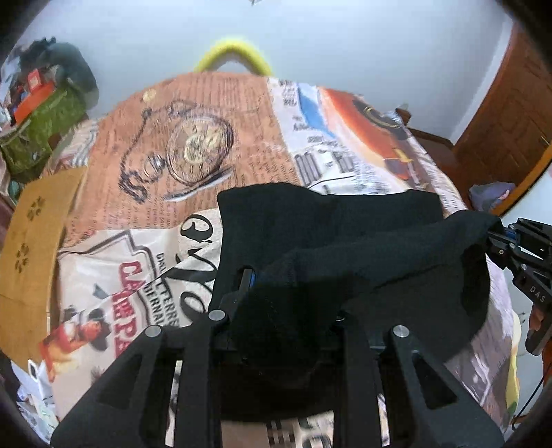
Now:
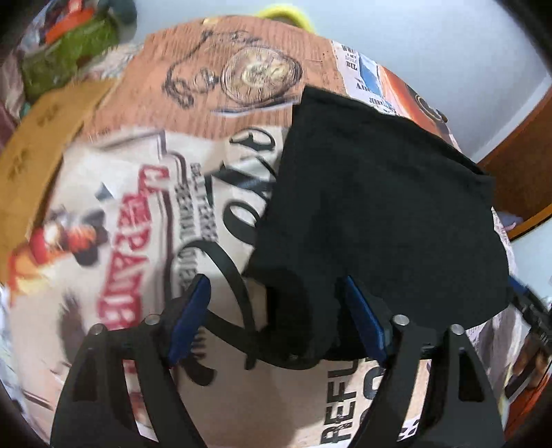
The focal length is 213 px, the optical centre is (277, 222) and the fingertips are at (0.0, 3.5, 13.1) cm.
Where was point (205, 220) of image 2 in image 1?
[169, 311]
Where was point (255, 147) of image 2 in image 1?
[198, 237]
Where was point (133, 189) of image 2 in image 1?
[118, 285]
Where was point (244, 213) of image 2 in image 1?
[194, 302]
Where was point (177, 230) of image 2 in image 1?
[152, 320]
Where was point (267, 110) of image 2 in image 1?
[208, 187]
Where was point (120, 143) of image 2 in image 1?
[100, 245]
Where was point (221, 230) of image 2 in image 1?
[181, 317]
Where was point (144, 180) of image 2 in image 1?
[124, 276]
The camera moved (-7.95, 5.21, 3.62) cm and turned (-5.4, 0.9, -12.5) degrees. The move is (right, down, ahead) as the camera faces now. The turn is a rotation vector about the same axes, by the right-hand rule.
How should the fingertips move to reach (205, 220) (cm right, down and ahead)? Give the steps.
In image 1: (169, 311)
Lens distortion: too large to triangulate
Estimated depth ≈ 16.6 cm
Right of the camera ≈ -5.9 cm
Down from the camera ≈ -0.2 cm
From the fingertips = (right, down, depth) − fingertips = (-5.9, -0.2, 16.6) − (0.0, 3.5, 13.1) = (-5.9, -3.7, 3.5) cm
Between the fingers? no
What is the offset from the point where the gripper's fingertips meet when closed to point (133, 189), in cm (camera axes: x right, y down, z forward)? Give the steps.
In image 1: (118, 285)
Lens distortion: too large to triangulate
Estimated depth ≈ 18.7 cm
Right of the camera ≈ -15.3 cm
Down from the camera ≈ -3.5 cm
From the fingertips = (right, down, depth) − fingertips = (-15.3, -3.5, 18.7) − (0.0, 3.5, 13.1) = (-15.3, -7.0, 5.6) cm
Between the fingers? no
